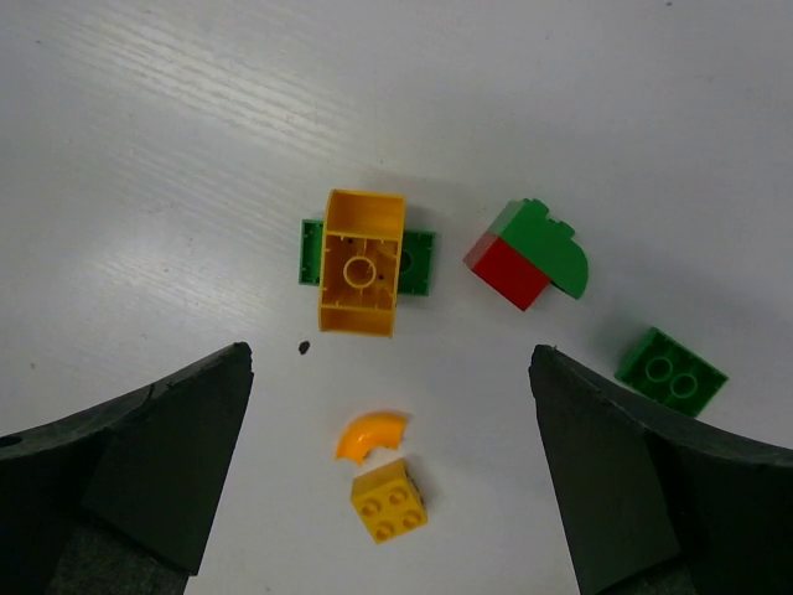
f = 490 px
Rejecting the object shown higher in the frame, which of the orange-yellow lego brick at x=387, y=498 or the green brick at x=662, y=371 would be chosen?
The orange-yellow lego brick.
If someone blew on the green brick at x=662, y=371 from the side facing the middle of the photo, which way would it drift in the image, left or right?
Right.
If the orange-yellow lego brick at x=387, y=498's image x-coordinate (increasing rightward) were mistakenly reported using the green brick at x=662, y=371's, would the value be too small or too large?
Too large.
